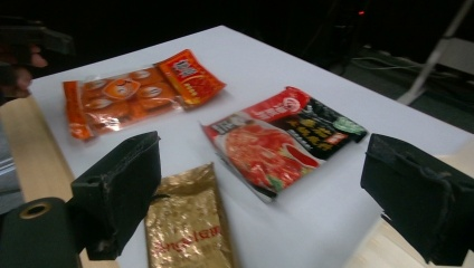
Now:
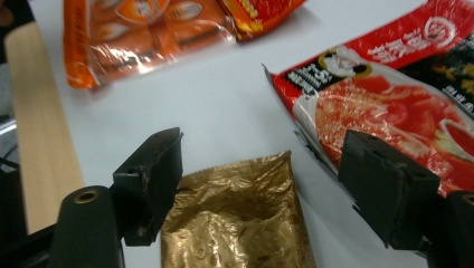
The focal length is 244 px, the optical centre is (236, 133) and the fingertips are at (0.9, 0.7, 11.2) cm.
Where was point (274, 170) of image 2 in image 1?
[205, 172]
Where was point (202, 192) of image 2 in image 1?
[165, 190]
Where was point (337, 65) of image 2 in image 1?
[237, 120]
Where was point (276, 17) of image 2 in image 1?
[207, 95]
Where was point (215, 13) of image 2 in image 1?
[170, 94]
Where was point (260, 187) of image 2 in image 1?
[198, 183]
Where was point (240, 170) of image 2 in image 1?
[187, 175]
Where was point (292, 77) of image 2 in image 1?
[214, 127]
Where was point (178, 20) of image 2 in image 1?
[145, 97]
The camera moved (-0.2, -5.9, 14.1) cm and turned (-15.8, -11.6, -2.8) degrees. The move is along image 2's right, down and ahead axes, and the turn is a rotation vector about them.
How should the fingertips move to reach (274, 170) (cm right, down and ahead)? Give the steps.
Match in image 1: (205, 172)
Lens distortion: small
Without the rotation = (205, 172) rotated by (15.8, 11.6, 2.8) degrees = (255, 104)
Parallax in y = 104 - 170 = -66 px
Pixels from centre = 104 - 133 = -29 px
Depth = (focal length * move down - pixels from centre * move ahead) / parallax = (244 * (-5.9) - (-29) * 14.1) / (-66) = (-1439.6 - (-408.9)) / (-66) = -1030.7 / (-66) = 15.6 cm
Right of the camera = (x - centre x) * depth / focal length = (274 - 236) * 15.6 / 244 = 2.4 cm
Down from the camera = (y - centre y) * depth / focal length = (170 - 133) * 15.6 / 244 = 2.4 cm
From the fingertips = (right, down, depth) - fingertips = (2.4, 2.4, 15.6) - (0.9, 0.7, 11.2) = (1.5, 1.7, 4.4) cm
Between the fingers? no
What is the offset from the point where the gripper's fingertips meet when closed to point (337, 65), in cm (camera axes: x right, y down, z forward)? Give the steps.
Match in image 1: (237, 120)
Lens distortion: small
Without the rotation = (237, 120) rotated by (15.8, 11.6, 2.8) degrees = (291, 50)
Parallax in x = 291 - 337 = -46 px
Pixels from centre = 291 - 236 = 55 px
Depth = (focal length * move right - pixels from centre * move ahead) / parallax = (244 * (-0.2) - 55 * 14.1) / (-46) = (-48.8 - 775.5) / (-46) = -824.3 / (-46) = 17.9 cm
Right of the camera = (x - centre x) * depth / focal length = (337 - 236) * 17.9 / 244 = 7.4 cm
Down from the camera = (y - centre y) * depth / focal length = (65 - 133) * 17.9 / 244 = -5.0 cm
From the fingertips = (right, down, depth) - fingertips = (7.4, -5.0, 17.9) - (0.9, 0.7, 11.2) = (6.5, -5.7, 6.7) cm
Between the fingers? no
